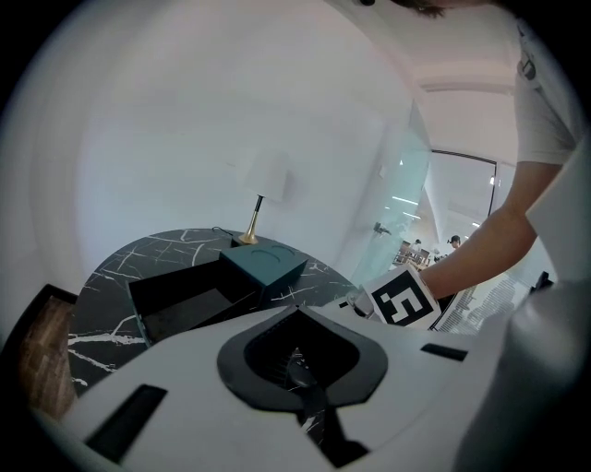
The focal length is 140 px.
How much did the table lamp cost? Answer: Can't tell from the photo.
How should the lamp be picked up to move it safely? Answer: Hold it by its stem or base rather than its shade, and mind the cord.
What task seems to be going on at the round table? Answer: Possibly opening, closing or packing a box.
Which is closest to the camera between the spot at (381, 162) and the spot at (293, 147)? Answer: spot at (293, 147)
